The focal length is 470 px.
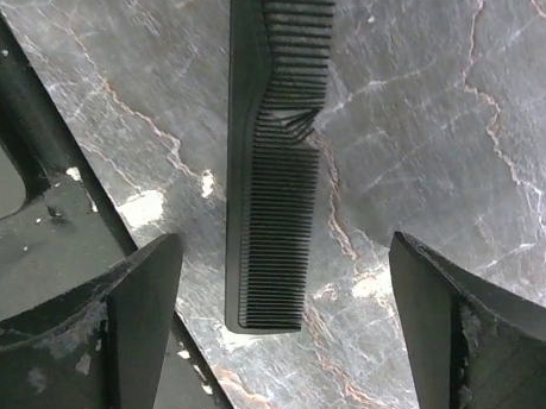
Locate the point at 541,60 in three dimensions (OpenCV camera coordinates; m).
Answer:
(0.078, -0.042, 0.128)

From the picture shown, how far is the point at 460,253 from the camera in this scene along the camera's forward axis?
0.511ft

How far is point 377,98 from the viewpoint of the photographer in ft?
0.439

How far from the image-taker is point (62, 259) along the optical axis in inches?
6.13

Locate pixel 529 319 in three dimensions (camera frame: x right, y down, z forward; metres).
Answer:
(0.045, 0.020, 0.080)

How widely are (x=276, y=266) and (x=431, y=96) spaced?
0.073 meters

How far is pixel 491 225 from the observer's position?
5.96 inches

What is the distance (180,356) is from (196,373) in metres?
0.010

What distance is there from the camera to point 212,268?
0.159 meters

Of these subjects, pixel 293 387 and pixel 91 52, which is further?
pixel 293 387

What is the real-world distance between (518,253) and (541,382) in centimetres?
10.6

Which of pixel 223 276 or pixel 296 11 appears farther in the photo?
pixel 223 276

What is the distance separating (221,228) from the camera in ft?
0.500

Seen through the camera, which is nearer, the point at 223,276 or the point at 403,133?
the point at 403,133

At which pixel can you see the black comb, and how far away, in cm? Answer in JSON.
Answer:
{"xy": [276, 131], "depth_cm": 13.8}

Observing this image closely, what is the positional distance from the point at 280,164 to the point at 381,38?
47 millimetres

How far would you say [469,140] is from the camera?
13.9cm

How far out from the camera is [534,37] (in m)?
0.126
